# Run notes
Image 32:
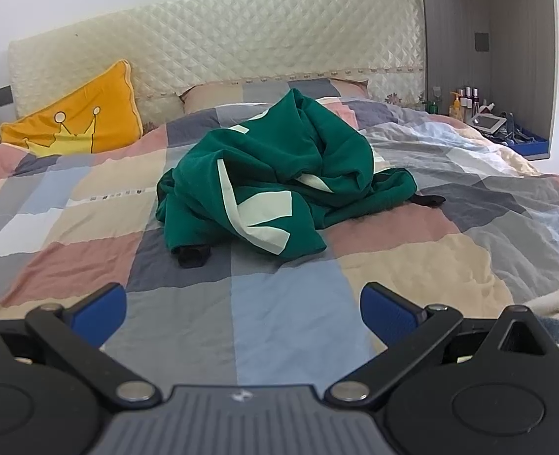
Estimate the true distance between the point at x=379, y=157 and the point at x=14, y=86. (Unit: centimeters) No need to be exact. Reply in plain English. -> Around 149 centimetres.
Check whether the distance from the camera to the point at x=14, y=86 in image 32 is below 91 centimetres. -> no
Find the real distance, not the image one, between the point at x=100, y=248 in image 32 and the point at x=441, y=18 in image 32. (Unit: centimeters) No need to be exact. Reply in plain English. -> approx 150 centimetres
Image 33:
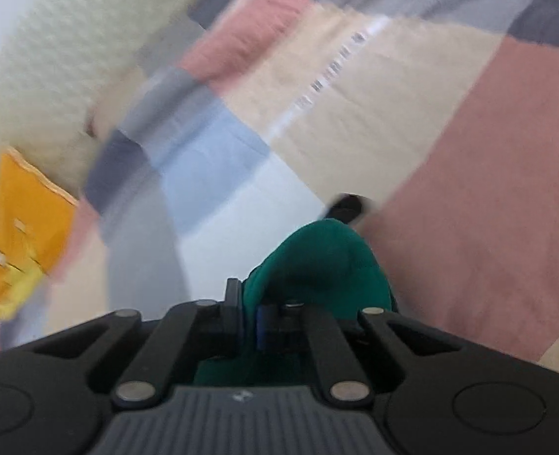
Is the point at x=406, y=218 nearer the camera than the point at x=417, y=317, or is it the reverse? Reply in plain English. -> It's the point at x=417, y=317.
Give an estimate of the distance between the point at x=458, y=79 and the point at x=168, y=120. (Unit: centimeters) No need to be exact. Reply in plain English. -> Somewhere around 50 centimetres.
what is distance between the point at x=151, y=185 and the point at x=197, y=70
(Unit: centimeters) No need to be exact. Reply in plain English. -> Looks like 22 centimetres.
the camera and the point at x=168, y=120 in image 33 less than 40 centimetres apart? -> no
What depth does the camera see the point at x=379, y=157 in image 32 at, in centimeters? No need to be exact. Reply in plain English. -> Roughly 89 centimetres from the viewpoint.
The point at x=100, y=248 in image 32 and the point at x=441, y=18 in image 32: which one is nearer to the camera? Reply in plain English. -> I'd say the point at x=100, y=248 in image 32.
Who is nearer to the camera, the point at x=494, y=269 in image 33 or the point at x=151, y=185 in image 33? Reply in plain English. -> That would be the point at x=494, y=269 in image 33.
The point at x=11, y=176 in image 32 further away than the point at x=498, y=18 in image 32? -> no
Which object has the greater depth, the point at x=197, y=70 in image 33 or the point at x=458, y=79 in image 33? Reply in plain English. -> The point at x=197, y=70 in image 33 is more distant.
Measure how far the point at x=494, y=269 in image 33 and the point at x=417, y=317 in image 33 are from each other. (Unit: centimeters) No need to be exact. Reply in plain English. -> Somewhere around 5 centimetres.
